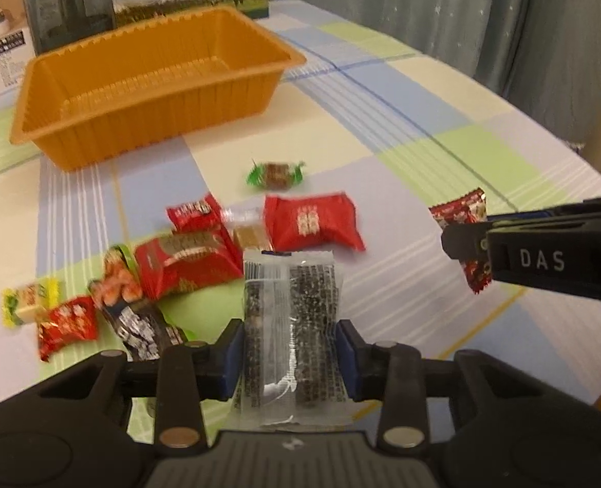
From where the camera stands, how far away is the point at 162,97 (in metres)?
0.283

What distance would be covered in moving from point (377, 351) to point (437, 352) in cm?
11.8

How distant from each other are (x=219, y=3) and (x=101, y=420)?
66.2 cm

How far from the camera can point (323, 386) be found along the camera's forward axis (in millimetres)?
138

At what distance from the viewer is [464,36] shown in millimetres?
1041

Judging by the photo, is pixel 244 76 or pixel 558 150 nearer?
pixel 244 76

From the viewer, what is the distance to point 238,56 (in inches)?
16.18

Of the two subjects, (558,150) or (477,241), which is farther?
(558,150)

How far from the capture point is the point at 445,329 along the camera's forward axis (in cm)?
21.4

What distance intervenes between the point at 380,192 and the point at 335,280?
0.492 ft

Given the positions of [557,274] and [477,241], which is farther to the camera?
[477,241]

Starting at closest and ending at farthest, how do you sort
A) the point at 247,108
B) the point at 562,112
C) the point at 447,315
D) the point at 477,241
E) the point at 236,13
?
the point at 477,241, the point at 447,315, the point at 247,108, the point at 236,13, the point at 562,112

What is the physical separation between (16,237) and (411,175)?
33.4cm

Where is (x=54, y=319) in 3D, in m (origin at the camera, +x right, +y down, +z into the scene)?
(-0.142, 0.045, 0.186)

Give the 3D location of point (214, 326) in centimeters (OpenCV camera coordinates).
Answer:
(-4.9, 4.8, 21.3)

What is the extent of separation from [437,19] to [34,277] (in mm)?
1252

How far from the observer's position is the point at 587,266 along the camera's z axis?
0.284ft

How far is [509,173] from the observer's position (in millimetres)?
319

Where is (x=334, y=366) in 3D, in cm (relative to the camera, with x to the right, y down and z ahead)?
(1.3, 4.7, 14.2)

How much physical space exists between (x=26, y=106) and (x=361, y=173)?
0.311m

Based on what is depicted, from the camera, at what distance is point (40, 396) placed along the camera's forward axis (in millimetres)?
66

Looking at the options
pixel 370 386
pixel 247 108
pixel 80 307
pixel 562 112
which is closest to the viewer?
pixel 370 386

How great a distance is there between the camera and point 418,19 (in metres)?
1.033
